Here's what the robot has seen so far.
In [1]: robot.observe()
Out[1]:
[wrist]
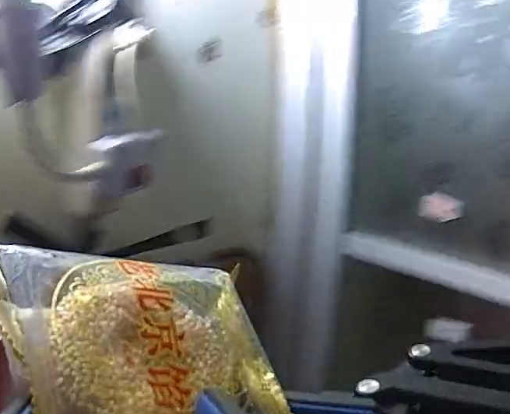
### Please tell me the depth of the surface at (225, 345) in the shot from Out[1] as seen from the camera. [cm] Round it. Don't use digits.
Sixteen centimetres

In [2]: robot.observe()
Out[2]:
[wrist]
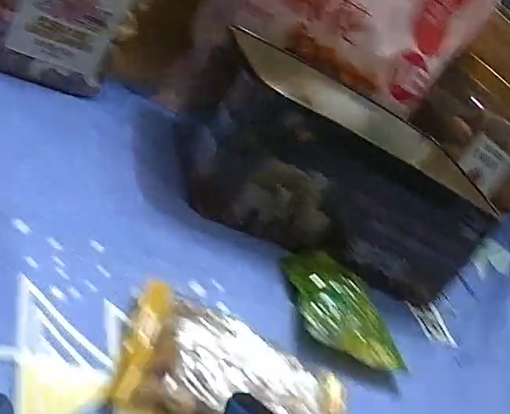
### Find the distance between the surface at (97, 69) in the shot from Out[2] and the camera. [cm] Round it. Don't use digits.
Thirty-six centimetres

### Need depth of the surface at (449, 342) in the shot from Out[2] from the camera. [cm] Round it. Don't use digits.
Thirty-nine centimetres

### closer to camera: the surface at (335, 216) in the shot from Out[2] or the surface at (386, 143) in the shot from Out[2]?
The surface at (335, 216) in the shot from Out[2]

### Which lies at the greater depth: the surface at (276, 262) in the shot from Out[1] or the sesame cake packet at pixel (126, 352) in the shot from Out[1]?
The surface at (276, 262) in the shot from Out[1]

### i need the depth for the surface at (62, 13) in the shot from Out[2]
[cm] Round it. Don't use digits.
Thirty-three centimetres

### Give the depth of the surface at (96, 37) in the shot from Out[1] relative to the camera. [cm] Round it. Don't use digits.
Forty centimetres

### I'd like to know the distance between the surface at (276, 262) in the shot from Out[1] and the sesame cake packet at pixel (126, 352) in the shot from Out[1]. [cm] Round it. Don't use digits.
Fifty-three centimetres

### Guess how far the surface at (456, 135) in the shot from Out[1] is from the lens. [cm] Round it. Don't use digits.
Fifty-two centimetres

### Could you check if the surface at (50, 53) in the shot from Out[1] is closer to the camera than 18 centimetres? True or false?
False

